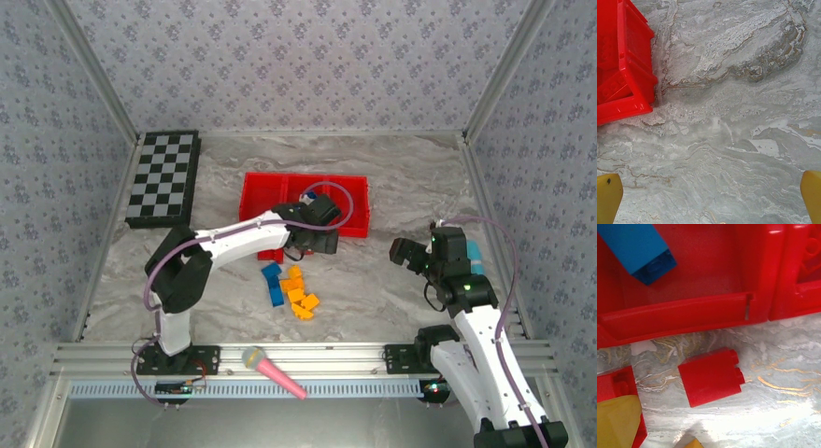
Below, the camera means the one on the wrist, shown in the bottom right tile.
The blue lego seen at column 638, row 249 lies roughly 11.4cm from the fingertips.
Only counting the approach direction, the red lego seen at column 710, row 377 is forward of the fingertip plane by 3.9cm.
